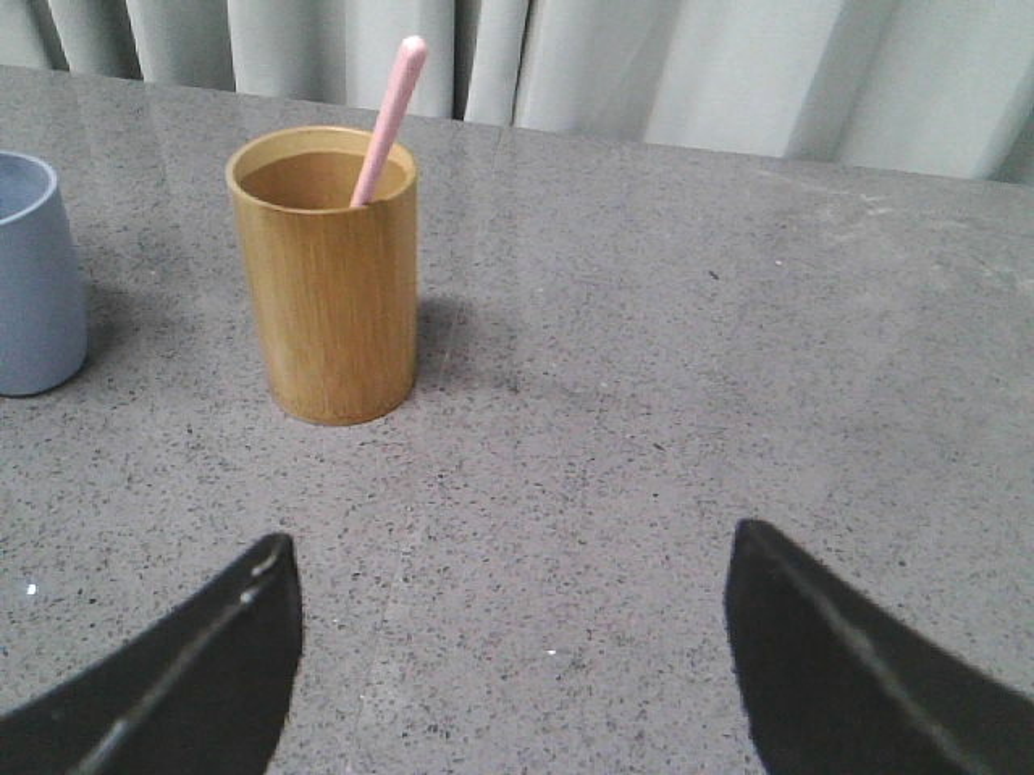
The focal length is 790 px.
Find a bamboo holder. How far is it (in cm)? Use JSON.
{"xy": [328, 265], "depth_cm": 34.1}
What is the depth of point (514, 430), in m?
0.421
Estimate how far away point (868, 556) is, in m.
0.378
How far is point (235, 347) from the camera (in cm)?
45.1
